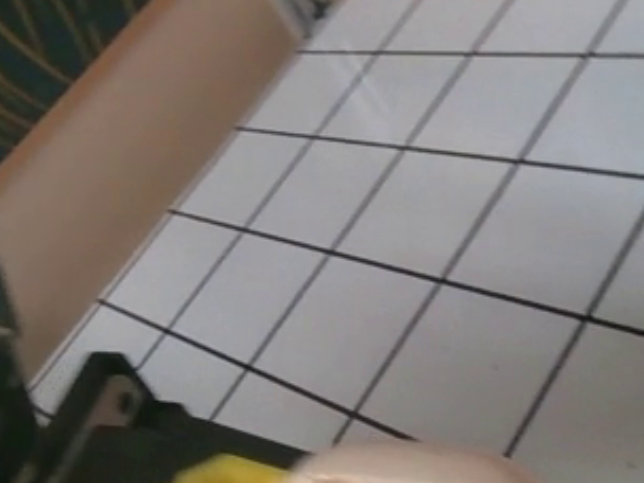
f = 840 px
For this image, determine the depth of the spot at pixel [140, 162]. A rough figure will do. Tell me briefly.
0.80 metres or so.
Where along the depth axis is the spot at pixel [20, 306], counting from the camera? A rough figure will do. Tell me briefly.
Approximately 0.73 metres.
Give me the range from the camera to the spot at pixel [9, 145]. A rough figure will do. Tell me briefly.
It's 0.71 metres away.
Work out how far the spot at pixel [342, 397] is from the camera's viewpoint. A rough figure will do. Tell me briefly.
Looks like 0.50 metres.
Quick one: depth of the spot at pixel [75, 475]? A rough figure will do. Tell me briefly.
Close to 0.19 metres.
